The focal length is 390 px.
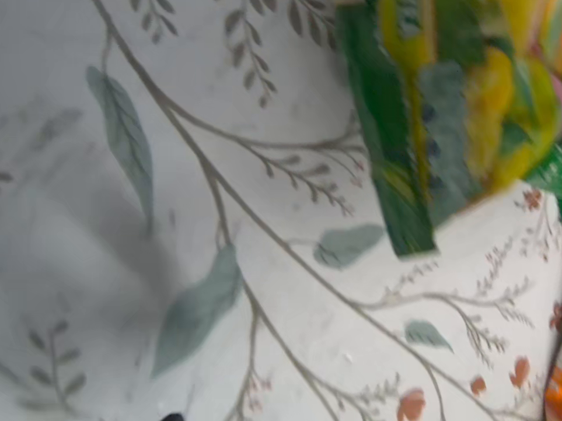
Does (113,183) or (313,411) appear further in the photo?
(313,411)

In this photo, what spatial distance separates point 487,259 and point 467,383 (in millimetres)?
56

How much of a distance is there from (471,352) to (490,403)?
33 mm

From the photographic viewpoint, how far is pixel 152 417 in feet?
0.41

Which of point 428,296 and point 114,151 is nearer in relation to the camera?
point 114,151

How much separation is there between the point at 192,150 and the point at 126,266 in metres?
0.03

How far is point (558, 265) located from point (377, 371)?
0.12 meters

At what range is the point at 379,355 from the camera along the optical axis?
0.15m

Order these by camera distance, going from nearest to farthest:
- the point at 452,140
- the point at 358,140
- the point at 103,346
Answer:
the point at 452,140 < the point at 103,346 < the point at 358,140

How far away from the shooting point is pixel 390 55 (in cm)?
10.1

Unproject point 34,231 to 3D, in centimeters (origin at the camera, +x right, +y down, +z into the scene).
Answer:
(-5.7, 0.5, 11.3)

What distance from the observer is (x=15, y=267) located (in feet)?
0.37

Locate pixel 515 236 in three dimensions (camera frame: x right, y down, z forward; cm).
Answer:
(11.7, 1.2, 17.5)

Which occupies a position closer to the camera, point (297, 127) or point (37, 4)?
point (37, 4)

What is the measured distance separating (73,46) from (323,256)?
0.09 meters

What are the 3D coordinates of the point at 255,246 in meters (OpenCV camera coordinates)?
(-0.007, 0.011, 0.131)

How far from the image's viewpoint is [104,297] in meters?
0.12

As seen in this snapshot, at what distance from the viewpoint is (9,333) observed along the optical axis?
113mm

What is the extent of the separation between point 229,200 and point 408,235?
0.184 feet

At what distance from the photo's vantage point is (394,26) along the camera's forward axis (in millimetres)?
101

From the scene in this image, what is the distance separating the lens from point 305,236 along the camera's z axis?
137 mm

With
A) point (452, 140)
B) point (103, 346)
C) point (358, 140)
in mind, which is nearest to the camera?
point (452, 140)

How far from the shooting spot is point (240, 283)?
0.429 ft
